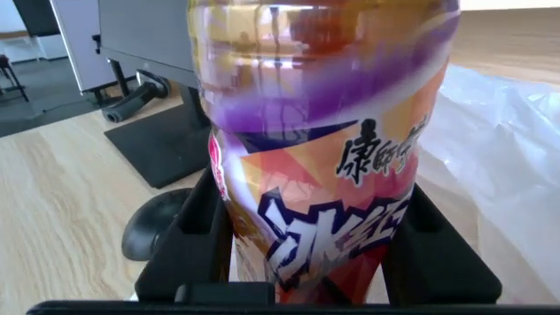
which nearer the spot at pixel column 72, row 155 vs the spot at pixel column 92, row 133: spot at pixel column 72, row 155
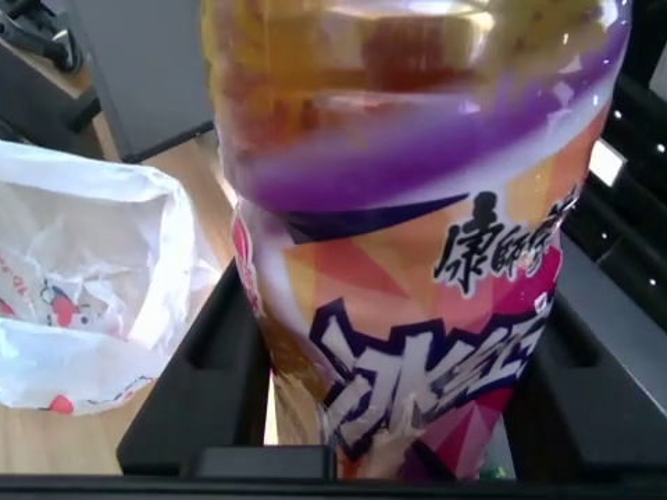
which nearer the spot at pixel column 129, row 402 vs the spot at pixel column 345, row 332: spot at pixel column 345, row 332
